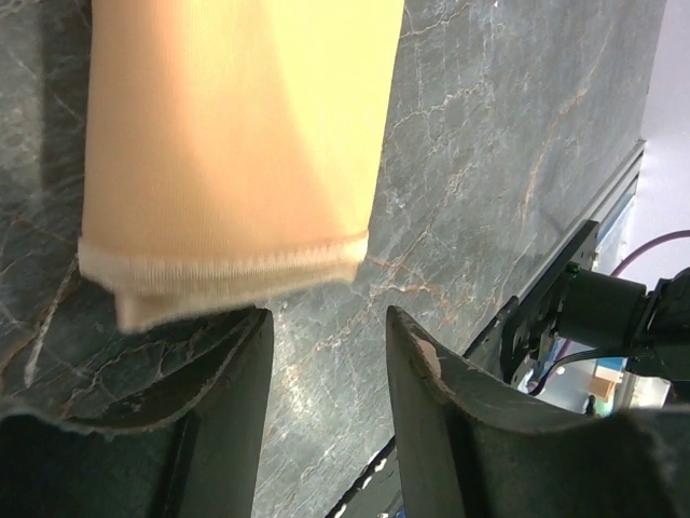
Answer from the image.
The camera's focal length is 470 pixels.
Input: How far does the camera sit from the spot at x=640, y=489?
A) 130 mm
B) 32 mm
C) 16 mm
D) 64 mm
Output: B
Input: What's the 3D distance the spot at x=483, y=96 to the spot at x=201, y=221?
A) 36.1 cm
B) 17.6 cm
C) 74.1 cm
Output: B
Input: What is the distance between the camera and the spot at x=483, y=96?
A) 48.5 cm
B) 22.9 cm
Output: B
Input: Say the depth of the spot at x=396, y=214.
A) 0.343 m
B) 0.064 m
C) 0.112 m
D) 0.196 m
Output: D
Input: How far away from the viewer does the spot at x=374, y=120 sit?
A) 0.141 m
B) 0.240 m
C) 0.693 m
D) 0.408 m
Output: A
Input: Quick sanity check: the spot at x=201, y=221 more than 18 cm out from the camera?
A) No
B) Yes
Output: A
